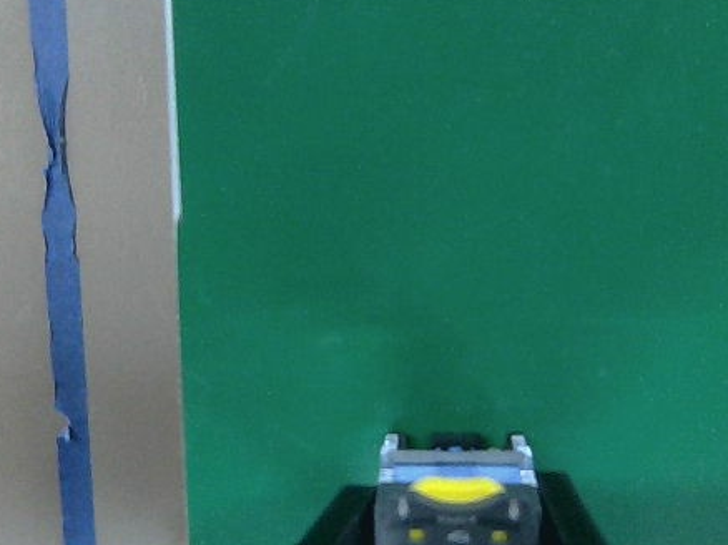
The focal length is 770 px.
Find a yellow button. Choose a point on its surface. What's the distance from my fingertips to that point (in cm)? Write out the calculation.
Where the fingertips would meet: pixel (447, 519), depth ≈ 16.0 cm
Yellow button: pixel (477, 489), depth ≈ 13.7 cm
Ahead = object depth - fingertip depth = 13.7 - 16.0 = -2.3 cm
Right of the fingertips ≈ 0.4 cm
Down from the fingertips ≈ -1.4 cm
Straight-line distance = sqrt(ahead^2 + right^2 + down^2) = sqrt((-2.3)^2 + 0.4^2 + (-1.4)^2) = 2.7 cm
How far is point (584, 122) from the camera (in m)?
0.155
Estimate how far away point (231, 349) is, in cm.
15.9
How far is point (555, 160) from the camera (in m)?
0.156
